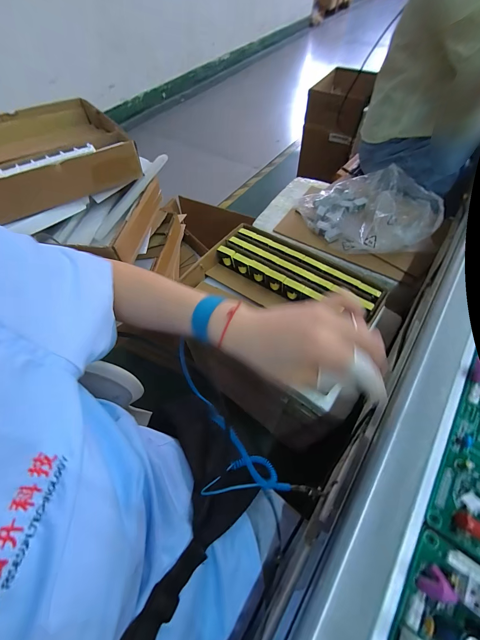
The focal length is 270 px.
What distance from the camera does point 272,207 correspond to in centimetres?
78.9

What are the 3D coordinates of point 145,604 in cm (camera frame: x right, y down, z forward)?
(-8.5, 25.7, 24.4)

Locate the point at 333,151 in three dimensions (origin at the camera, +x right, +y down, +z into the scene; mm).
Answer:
(548, -984, 1580)

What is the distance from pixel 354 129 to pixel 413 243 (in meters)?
1.154

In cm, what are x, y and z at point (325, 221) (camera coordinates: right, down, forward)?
(22.4, -26.0, 71.1)

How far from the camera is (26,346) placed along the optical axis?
16.2cm

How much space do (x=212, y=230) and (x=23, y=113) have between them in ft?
2.390

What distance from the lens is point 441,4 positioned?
0.631 m

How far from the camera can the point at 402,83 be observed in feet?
2.523

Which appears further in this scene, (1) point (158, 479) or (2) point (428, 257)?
(2) point (428, 257)

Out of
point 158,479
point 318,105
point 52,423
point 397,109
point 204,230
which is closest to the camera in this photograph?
point 52,423

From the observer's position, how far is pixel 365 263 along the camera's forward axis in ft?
2.159

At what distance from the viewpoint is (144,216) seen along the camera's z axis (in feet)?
1.769

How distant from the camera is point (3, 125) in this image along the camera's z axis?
0.561 meters

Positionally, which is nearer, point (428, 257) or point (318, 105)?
point (428, 257)

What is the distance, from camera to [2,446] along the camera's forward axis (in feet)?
0.440

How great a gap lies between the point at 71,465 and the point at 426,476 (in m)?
0.263

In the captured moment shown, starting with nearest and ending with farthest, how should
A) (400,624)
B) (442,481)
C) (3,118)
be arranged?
(400,624) → (442,481) → (3,118)

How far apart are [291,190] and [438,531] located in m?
0.856

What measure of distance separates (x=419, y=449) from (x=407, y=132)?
3.040 feet

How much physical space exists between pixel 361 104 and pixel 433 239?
1079 mm

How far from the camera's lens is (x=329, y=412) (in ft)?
1.588

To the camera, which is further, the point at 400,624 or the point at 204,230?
the point at 204,230
